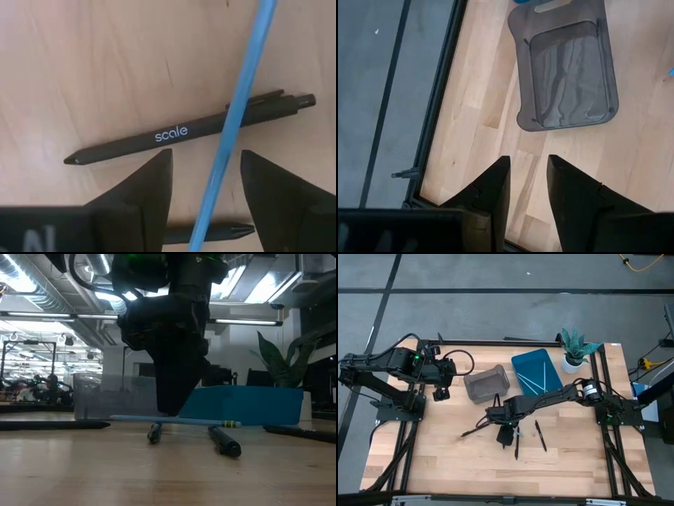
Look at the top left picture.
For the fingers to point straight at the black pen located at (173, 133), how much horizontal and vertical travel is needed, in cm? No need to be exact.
2 cm left; 1 cm up
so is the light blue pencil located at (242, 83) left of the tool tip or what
nope
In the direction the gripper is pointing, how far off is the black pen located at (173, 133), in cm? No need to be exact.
2 cm
